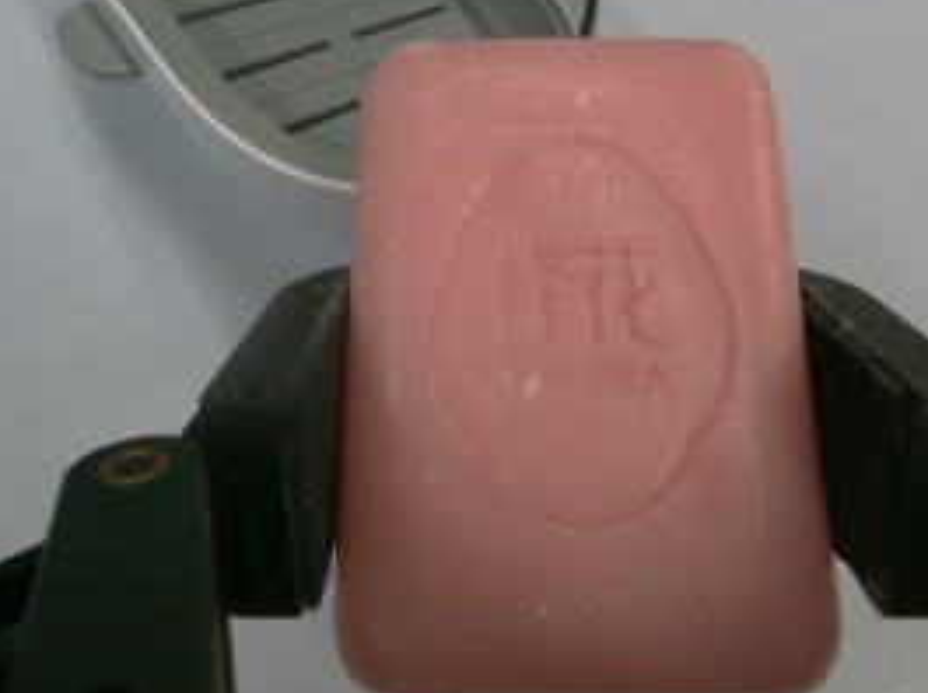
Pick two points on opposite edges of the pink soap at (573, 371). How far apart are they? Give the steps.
Real span ≈ 4.5 cm
Edges: (351, 371), (803, 371)
Span in the image = 803 − 351 = 452 px
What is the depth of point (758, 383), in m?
0.073
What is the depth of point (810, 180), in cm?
19.7
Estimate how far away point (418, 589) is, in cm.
6.9
